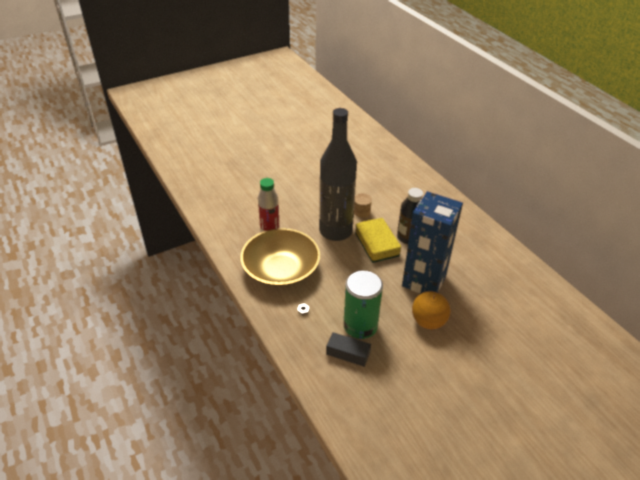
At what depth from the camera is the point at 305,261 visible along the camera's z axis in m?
1.224

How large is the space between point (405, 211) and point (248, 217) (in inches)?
14.26

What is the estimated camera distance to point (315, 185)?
1.428 meters

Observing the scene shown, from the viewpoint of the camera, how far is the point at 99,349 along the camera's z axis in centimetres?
192.6

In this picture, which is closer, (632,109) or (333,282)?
(333,282)

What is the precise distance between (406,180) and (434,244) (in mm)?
404

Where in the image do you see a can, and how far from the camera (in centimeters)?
(362, 304), 101.7 centimeters

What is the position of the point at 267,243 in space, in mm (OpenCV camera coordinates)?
(-113, 8, 1250)

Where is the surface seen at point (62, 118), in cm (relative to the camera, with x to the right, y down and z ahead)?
(-130.8, -61.7, 296.1)

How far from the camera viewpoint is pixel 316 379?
1.024 meters

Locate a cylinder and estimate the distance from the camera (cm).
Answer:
(362, 205), 131.8 cm

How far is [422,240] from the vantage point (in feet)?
3.549

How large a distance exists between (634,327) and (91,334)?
1.621 m

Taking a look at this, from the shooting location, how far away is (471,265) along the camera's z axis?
4.045 ft

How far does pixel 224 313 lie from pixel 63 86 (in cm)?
192.4

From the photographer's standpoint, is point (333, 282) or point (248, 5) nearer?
point (333, 282)

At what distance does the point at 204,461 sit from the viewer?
1649 millimetres

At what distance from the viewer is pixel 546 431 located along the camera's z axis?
95.6 cm

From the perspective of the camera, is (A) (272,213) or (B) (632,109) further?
(B) (632,109)
